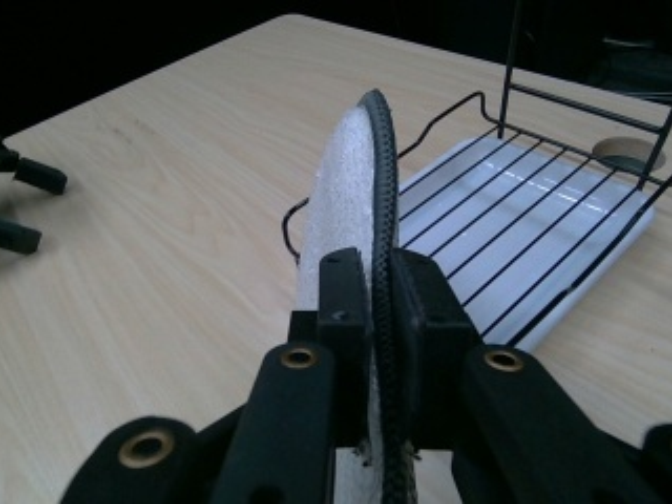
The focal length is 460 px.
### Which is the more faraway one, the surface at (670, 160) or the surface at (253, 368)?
the surface at (670, 160)

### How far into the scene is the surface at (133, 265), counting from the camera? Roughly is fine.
14 inches

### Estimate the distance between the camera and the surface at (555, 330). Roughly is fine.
10 inches

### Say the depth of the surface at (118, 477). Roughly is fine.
2 inches

